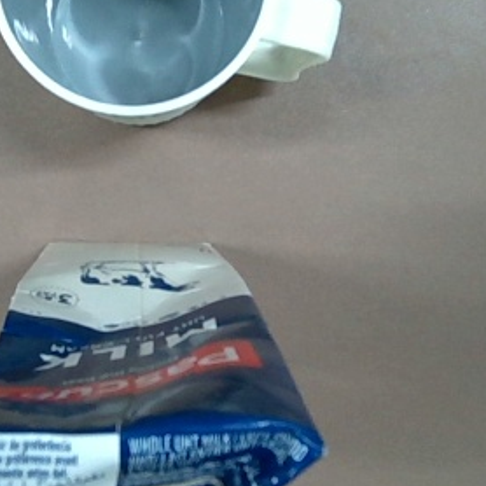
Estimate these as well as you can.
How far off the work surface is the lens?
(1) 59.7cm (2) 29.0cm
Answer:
2
